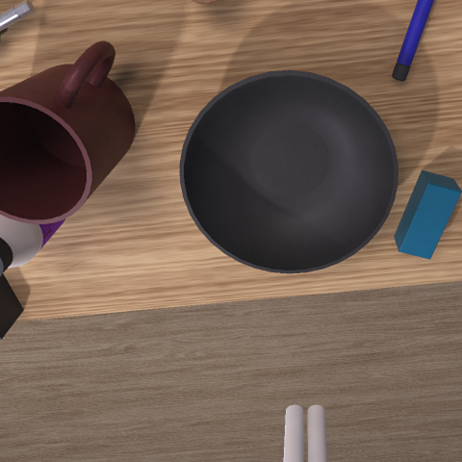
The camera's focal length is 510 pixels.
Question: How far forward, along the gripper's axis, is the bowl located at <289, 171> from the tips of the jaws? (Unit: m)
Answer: 0.280 meters

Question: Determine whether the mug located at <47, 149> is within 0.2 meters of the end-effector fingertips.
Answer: No

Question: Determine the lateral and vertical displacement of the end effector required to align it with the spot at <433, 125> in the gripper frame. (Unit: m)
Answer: 0.097 meters to the right / 0.002 meters up

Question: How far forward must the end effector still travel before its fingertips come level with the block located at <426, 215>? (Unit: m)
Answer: 0.258 meters

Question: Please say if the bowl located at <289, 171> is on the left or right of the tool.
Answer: Left

